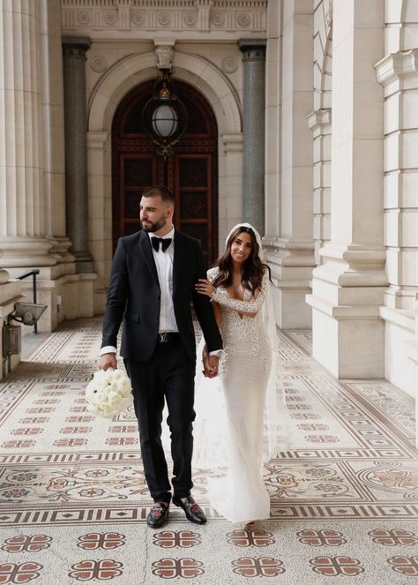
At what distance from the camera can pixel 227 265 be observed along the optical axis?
506cm

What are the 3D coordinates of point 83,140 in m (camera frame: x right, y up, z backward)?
(-2.40, 2.89, -16.34)

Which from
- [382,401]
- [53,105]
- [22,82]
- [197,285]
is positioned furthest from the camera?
[53,105]

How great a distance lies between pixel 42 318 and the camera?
1362 centimetres

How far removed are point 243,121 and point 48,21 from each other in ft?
13.2

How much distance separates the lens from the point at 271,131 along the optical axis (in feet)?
52.2

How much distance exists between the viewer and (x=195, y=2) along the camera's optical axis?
16125mm

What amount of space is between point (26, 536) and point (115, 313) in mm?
1320

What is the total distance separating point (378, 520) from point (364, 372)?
14.7 ft

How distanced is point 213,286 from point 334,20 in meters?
6.27

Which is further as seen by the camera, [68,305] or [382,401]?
[68,305]

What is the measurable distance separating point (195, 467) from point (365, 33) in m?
5.62

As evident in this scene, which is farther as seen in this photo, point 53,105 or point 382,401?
point 53,105

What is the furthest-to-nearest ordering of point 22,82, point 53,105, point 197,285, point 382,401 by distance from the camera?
point 53,105, point 22,82, point 382,401, point 197,285

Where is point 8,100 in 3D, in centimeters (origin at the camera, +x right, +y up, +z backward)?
(-306, 293, -1306)

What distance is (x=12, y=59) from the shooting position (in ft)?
42.8

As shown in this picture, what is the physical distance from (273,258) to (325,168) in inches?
97.9

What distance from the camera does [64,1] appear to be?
15906 millimetres

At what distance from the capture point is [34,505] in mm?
5273

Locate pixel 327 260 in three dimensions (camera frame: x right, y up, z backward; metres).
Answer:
(1.44, 0.38, -10.39)

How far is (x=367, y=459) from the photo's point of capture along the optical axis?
630cm

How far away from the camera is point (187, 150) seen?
56.2 feet

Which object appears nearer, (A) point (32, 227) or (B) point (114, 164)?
(A) point (32, 227)
